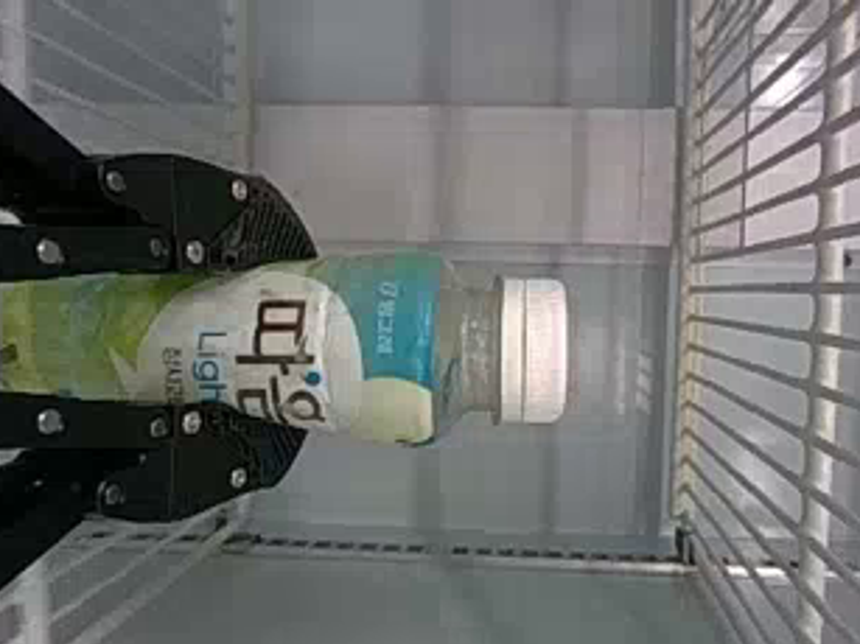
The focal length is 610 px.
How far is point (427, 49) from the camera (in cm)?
38.2
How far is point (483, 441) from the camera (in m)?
0.407
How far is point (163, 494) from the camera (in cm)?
12.6
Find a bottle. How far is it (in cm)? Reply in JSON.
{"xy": [357, 345], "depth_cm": 14.2}
